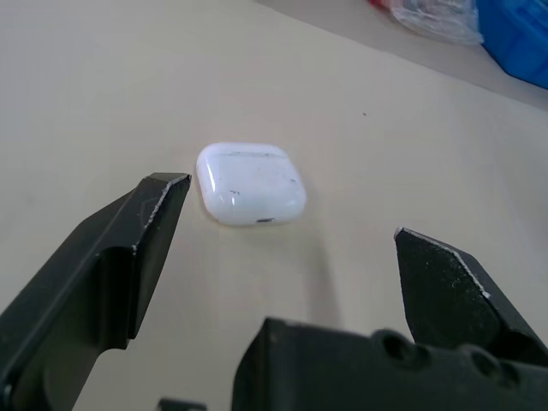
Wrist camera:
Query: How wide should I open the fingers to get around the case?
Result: 4.8 cm
